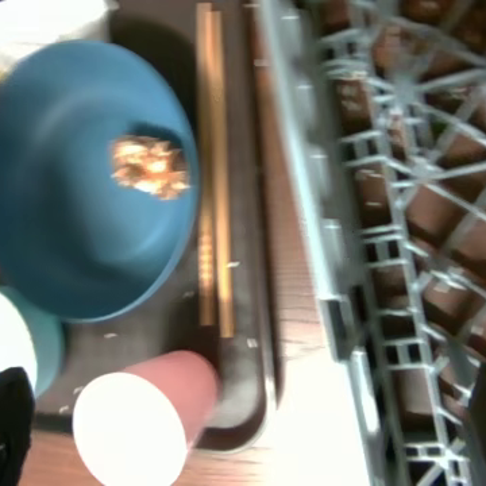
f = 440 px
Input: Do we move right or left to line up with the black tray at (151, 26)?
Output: Left, as far as I can tell.
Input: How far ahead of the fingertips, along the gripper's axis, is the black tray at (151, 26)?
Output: About 30.6 centimeters along the axis.
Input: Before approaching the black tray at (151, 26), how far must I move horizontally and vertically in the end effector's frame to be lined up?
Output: It's 7.9 centimeters to the left and 8.2 centimeters up in the gripper's frame.
